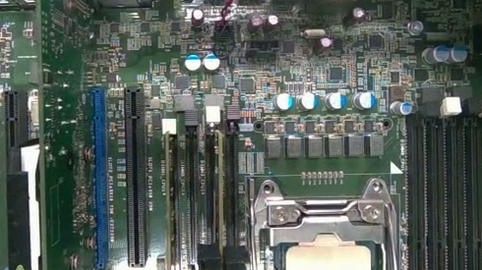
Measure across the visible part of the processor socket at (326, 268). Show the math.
Physical span ~ 4.3 cm
Opposite edges: (285, 269), (371, 268)
Apparent span = sqrt((371 - 285)**2 + (269 - 268)**2) = 86 px
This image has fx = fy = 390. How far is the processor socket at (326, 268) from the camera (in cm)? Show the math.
Distance from the camera = focal length * physical span / apparent span = 390 * 4.3 / 86 = 19.5 cm
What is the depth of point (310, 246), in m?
0.194
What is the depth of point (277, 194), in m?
0.199
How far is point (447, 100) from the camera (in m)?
0.183
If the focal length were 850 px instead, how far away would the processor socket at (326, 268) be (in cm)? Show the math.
Distance from the camera = focal length * physical span / apparent span = 850 * 4.3 / 86 = 42.5 cm
